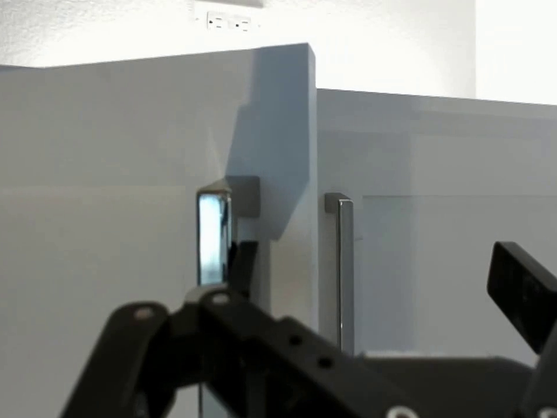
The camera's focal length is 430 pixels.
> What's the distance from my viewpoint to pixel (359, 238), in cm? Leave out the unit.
38.6
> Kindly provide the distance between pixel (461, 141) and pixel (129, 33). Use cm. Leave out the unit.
50.7
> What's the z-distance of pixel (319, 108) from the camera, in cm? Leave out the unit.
37.9
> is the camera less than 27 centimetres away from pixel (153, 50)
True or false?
False.
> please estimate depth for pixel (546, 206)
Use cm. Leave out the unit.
44.0
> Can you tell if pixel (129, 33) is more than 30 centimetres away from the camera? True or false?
True.
